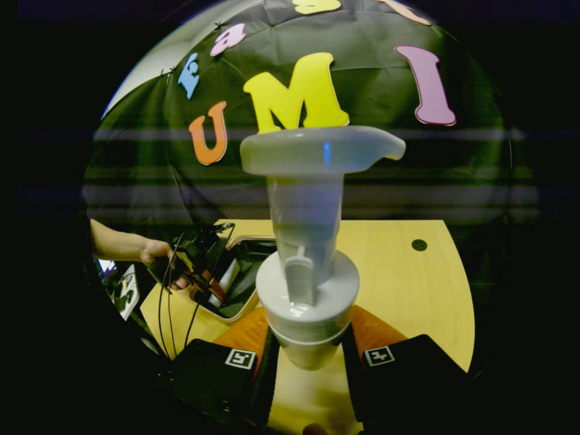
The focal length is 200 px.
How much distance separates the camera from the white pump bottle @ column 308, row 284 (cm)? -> Estimated at 6.7 cm.
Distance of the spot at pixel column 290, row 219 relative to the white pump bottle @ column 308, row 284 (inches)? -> Close to 1.1 in.
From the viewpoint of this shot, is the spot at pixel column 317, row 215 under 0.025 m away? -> No.
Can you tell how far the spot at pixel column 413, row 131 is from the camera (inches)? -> Roughly 20.8 in from the viewpoint.
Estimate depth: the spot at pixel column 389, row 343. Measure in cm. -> 6.8 cm, roughly.
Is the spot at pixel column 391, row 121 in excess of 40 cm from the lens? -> Yes.
